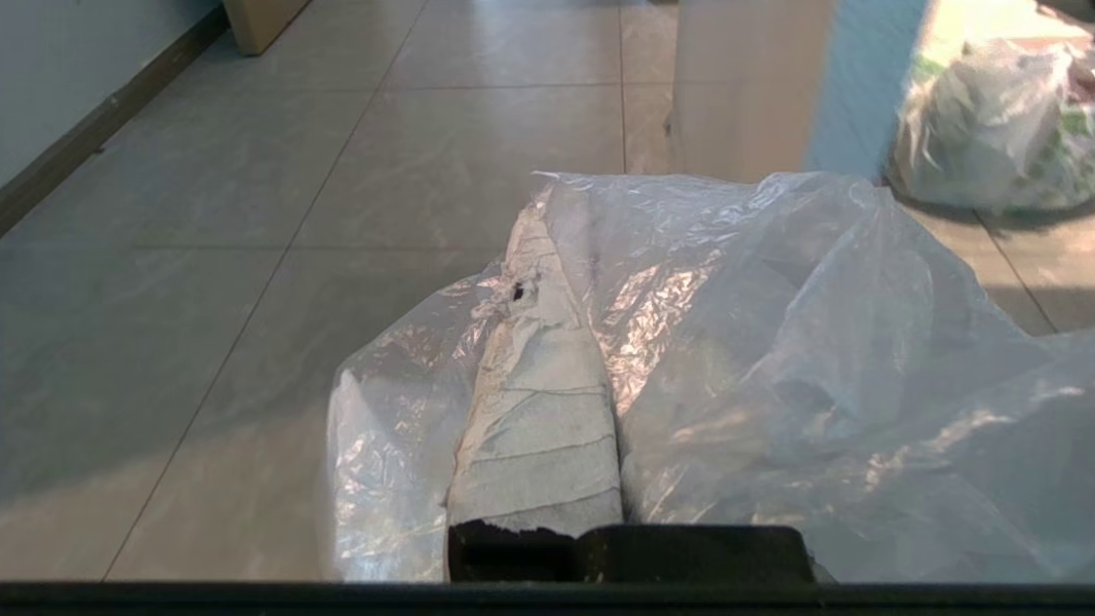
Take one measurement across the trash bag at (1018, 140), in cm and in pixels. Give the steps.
Actual size ~ 26.3 cm
Edges: (1018, 209), (1020, 50)
Apparent size = sqrt((1020 - 1018)**2 + (209 - 50)**2) = 159 px
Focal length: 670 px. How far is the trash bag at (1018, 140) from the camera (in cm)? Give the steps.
Depth = focal length * actual size / apparent size = 670 * 26.3 / 159 = 110.8 cm
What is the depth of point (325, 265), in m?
1.153
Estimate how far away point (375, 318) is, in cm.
104.6
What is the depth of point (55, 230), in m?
1.290
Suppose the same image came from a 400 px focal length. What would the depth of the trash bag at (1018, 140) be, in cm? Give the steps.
Depth = focal length * actual size / apparent size = 400 * 26.3 / 159 = 66.2 cm
